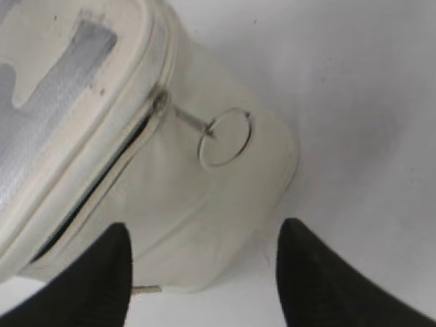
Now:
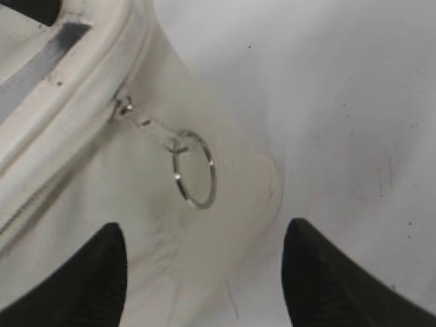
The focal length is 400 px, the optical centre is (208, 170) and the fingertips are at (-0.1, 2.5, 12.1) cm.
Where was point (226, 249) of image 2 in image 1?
[255, 208]
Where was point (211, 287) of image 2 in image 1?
[243, 240]
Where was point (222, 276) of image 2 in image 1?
[251, 229]
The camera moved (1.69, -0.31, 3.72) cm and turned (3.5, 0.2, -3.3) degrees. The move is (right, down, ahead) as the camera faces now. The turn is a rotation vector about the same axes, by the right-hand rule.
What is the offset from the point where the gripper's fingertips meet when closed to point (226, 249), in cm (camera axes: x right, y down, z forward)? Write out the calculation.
In image 1: (255, 208)
Lens distortion: small
Without the rotation = (255, 208) rotated by (-3.5, -0.2, 3.3) degrees = (251, 235)
Parallax in x = 251 − 226 = 25 px
Pixels from centre = 251 − 208 = 43 px
Depth = (focal length × move right − pixels from centre × move ahead) / parallax = (400 × 1.69 − 43 × 3.72) / 25 = (676 − 159.96) / 25 = 516.04 / 25 = 20.6 cm
Right of the camera = (x − centre x) × depth / focal length = (226 − 208) × 20.6 / 400 = 0.9 cm
Down from the camera = (y − centre y) × depth / focal length = (249 − 170) × 20.6 / 400 = 4.1 cm
From the fingertips = (right, down, depth) − fingertips = (0.9, 4.1, 20.6) − (-0.1, 2.5, 12.1) = (1.0, 1.6, 8.5) cm
Between the fingers? no
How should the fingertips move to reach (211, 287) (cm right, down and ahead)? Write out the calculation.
In image 1: (243, 240)
Lens distortion: small
Without the rotation = (243, 240) rotated by (-3.5, -0.2, 3.3) degrees = (237, 267)
Parallax in x = 237 − 211 = 26 px
Pixels from centre = 237 − 208 = 29 px
Depth = (focal length × move right − pixels from centre × move ahead) / parallax = (400 × 1.69 − 29 × 3.72) / 26 = (676 − 107.88) / 26 = 568.12 / 26 = 21.9 cm
Right of the camera = (x − centre x) × depth / focal length = (211 − 208) × 21.9 / 400 = 0.2 cm
Down from the camera = (y − centre y) × depth / focal length = (287 − 170) × 21.9 / 400 = 6.4 cm
From the fingertips = (right, down, depth) − fingertips = (0.2, 6.4, 21.9) − (-0.1, 2.5, 12.1) = (0.3, 3.9, 9.8) cm
Between the fingers? no
